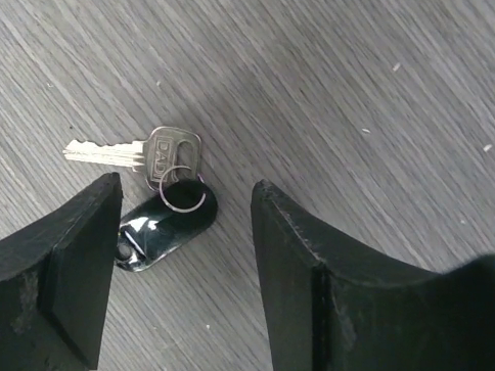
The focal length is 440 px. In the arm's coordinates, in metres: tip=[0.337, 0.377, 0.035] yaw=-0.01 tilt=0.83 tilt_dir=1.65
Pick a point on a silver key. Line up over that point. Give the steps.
Silver key: at (128, 152)
Spot straight below the gripper: (188, 181)
Gap right in the image ≈ -0.024 m
Gap up in the image ≈ 0.011 m
Image right, in the arm's axes = (cos(yaw), sin(yaw)) = (cos(-0.01), sin(-0.01)) = (1.000, -0.010)
Image up, in the arm's axes = (-sin(yaw), cos(yaw)) = (0.010, 1.000)
Move = gap right × image right + gap up × image up = -0.024 × (1.000, -0.010) + 0.011 × (0.010, 1.000) = (-0.024, 0.011) m
Goal = tip + move = (0.337, 0.377) + (-0.024, 0.011) = (0.313, 0.388) m
Distance to move = √((-0.024)² + 0.011²) = 0.026 m
Lined up to begin with (within 0.02 m)? 0.026 ≥ 0.02, so no
